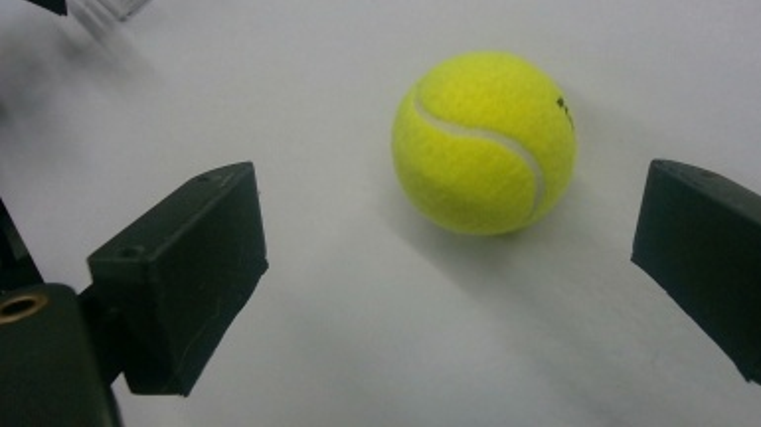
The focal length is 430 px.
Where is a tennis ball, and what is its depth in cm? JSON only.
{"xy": [485, 139], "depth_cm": 12.6}
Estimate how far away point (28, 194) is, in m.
0.278
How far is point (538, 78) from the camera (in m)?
0.138
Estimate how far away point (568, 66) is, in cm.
20.3
